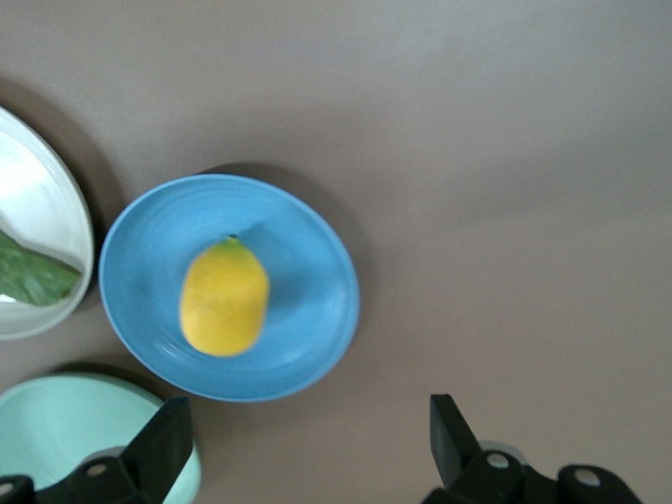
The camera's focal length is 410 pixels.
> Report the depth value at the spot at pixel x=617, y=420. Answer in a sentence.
The depth of the spot at pixel x=617, y=420 is 15 inches.
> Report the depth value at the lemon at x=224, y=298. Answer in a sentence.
The depth of the lemon at x=224, y=298 is 11 inches.
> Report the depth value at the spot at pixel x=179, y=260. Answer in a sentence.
The depth of the spot at pixel x=179, y=260 is 13 inches.
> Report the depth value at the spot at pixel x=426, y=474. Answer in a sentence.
The depth of the spot at pixel x=426, y=474 is 16 inches.
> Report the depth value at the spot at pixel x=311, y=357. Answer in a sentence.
The depth of the spot at pixel x=311, y=357 is 14 inches.
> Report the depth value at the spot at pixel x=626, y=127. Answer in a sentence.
The depth of the spot at pixel x=626, y=127 is 11 inches.
